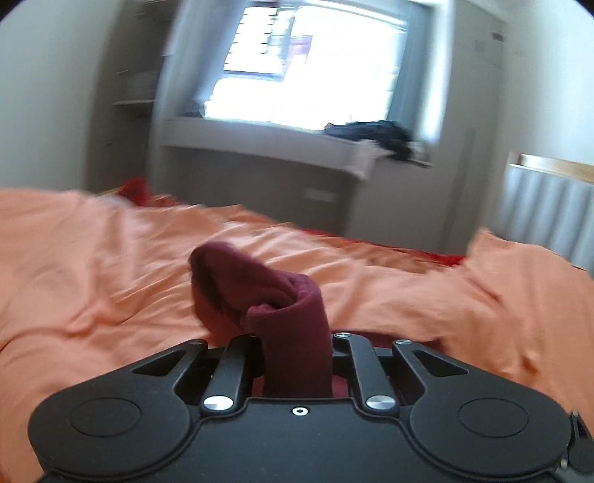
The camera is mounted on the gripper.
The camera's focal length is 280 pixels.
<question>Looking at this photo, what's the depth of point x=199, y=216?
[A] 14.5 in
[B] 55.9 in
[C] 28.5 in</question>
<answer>[C]</answer>
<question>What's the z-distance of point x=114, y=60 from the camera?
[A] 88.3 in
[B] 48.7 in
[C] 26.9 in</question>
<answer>[B]</answer>
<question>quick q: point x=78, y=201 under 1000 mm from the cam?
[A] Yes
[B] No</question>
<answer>[A]</answer>
